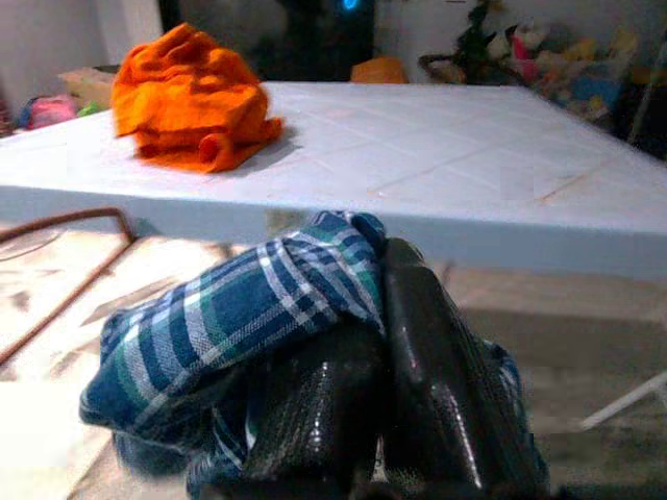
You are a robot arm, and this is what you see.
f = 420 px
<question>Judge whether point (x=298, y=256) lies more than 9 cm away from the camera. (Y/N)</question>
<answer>N</answer>
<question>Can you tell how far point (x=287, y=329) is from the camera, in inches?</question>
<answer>approximately 2.5 in</answer>
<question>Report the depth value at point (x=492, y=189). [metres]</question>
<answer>approximately 0.398 m</answer>
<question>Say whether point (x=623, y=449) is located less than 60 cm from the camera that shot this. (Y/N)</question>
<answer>N</answer>
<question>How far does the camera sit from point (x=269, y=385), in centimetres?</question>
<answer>approximately 6.2 cm</answer>
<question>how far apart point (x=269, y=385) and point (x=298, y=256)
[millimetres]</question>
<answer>approximately 21 mm</answer>
